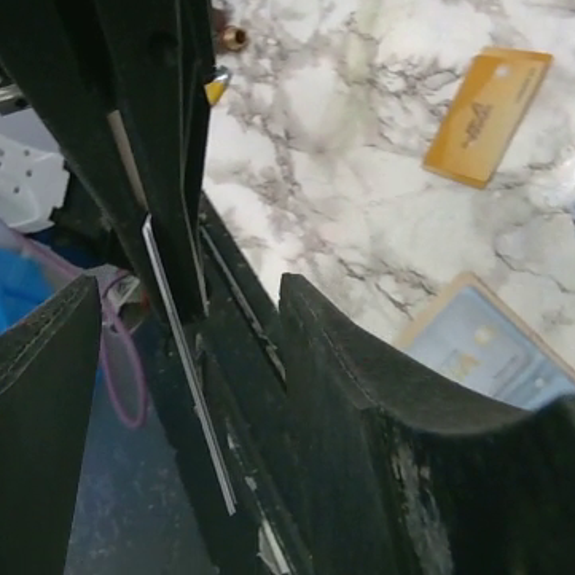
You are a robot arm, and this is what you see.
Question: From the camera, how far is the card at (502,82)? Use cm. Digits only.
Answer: 42

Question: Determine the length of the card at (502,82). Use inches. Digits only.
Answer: 4

